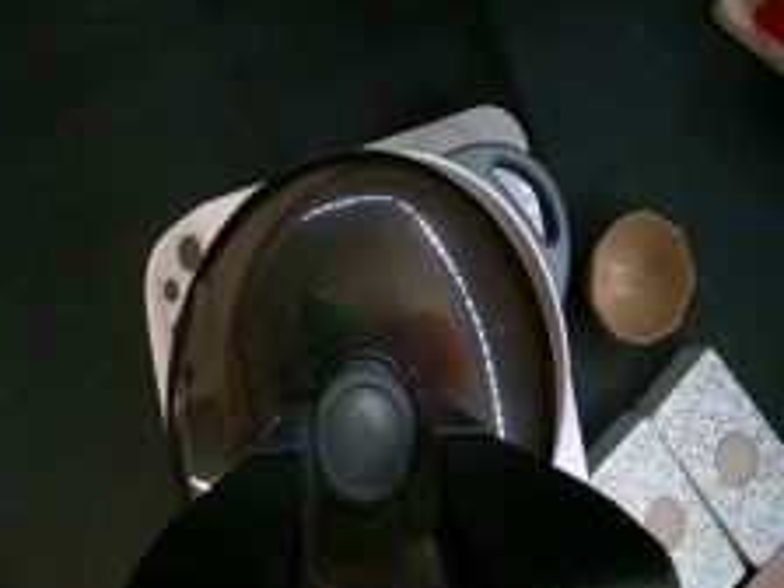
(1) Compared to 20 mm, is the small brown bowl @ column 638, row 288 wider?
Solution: yes
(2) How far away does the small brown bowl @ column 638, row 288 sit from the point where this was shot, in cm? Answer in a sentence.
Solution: The small brown bowl @ column 638, row 288 sits 25.7 cm from the camera.
